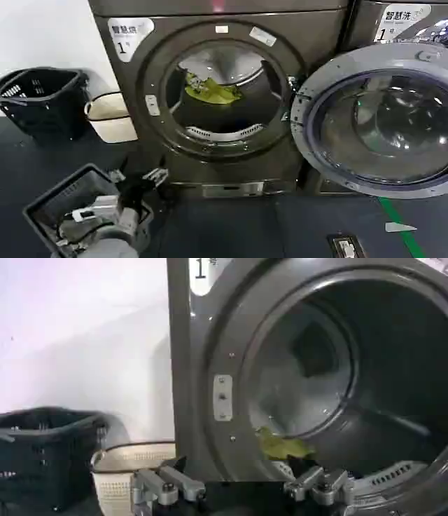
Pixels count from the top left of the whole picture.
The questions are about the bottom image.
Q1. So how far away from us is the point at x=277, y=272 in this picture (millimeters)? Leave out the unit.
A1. 168

